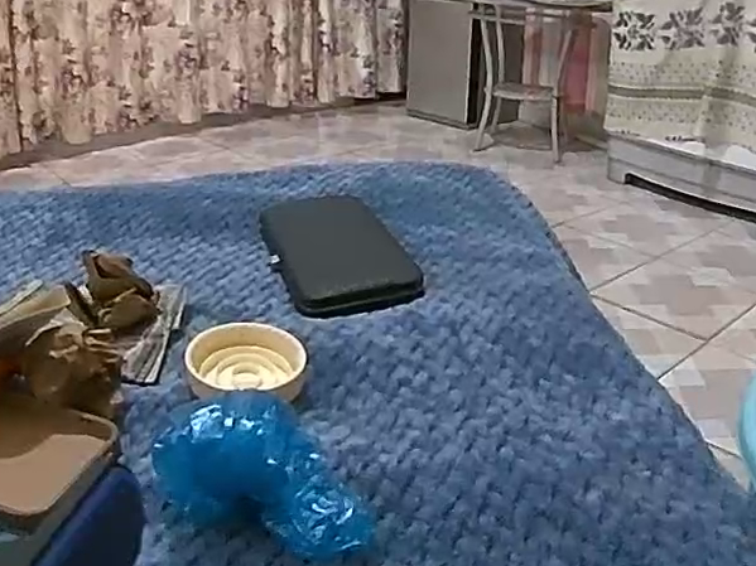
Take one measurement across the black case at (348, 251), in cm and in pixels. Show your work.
True size ≈ 8.4 cm
Opposite edges: (276, 266), (398, 242)
Size in the image = √((398 - 276)² + (266 - 242)²) = 124 px
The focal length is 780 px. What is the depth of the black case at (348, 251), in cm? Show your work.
Distance from the camera = focal length · true size / size in the image = 780 · 8.4 / 124 = 52.8 cm
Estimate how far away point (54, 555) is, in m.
0.079
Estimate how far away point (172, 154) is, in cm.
255.5
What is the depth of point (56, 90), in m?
2.405
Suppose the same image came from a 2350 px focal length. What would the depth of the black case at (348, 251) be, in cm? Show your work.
Distance from the camera = focal length · true size / size in the image = 2350 · 8.4 / 124 = 159.2 cm
